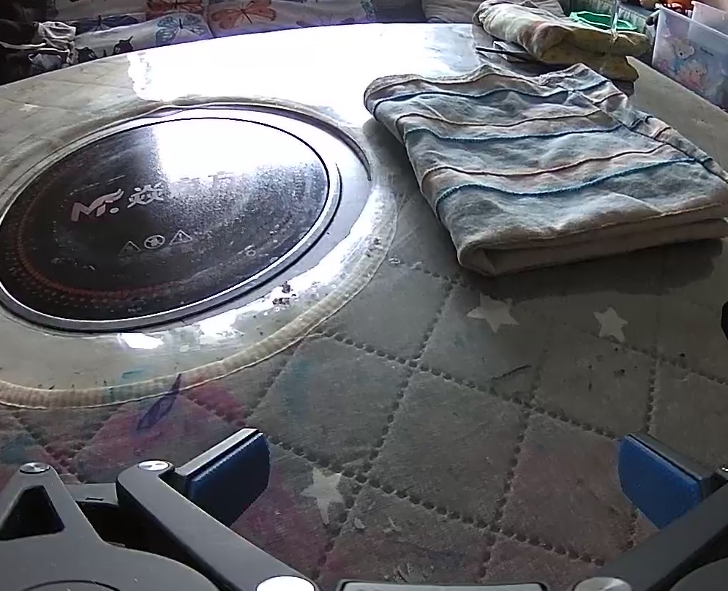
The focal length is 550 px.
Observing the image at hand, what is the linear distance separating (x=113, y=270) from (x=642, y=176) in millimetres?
314

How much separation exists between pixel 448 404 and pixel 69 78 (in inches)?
21.54

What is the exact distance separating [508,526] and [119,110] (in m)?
0.442

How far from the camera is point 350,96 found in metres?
0.448

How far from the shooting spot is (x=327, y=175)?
35.2 cm

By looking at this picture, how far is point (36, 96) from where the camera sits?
0.475 m

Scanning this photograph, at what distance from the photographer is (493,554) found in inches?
6.54

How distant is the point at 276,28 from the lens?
5.593 feet

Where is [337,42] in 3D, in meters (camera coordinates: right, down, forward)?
(-0.037, -0.286, 0.574)

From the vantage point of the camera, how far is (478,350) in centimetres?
23.6

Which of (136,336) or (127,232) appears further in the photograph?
(127,232)

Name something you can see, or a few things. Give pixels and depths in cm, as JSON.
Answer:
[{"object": "quilted round table", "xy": [413, 375], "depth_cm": 22.5}, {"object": "black induction plate", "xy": [164, 221], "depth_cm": 31.0}, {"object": "blue-and-beige striped garment", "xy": [559, 170], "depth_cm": 31.6}]

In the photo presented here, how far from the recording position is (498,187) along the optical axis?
29.7 cm

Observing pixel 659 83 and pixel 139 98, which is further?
pixel 659 83

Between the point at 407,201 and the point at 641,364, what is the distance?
16.5cm

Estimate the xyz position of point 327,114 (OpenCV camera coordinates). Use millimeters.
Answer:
(-32, -144, 419)

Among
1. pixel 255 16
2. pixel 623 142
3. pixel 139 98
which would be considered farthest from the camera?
pixel 255 16

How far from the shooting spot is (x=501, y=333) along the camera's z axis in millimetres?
244
